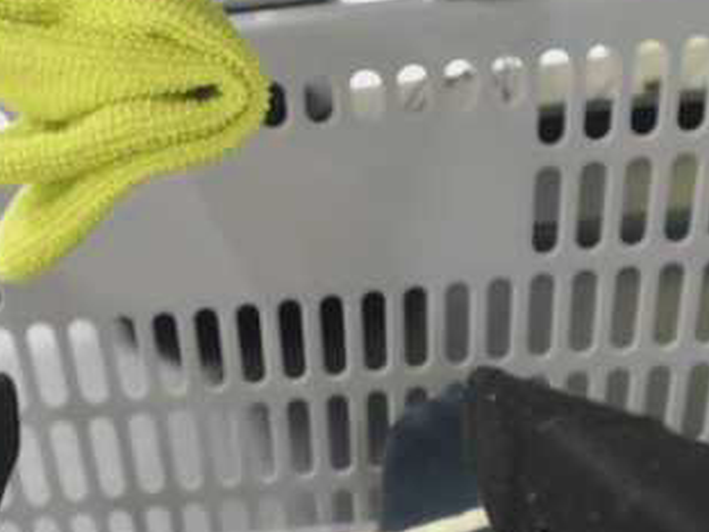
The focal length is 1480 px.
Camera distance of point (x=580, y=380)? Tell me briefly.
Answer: The distance between the lens and point (x=580, y=380) is 55.0cm.
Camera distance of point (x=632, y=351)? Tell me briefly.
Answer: The distance between the lens and point (x=632, y=351) is 53.4cm.
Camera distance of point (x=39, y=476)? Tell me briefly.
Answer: The distance between the lens and point (x=39, y=476) is 54.5cm.
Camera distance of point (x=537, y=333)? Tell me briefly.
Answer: The distance between the lens and point (x=537, y=333) is 55.5cm.
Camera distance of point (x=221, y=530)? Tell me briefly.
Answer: The distance between the lens and point (x=221, y=530) is 54.2cm.
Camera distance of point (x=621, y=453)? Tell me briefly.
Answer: The distance between the lens and point (x=621, y=453) is 12.1cm.
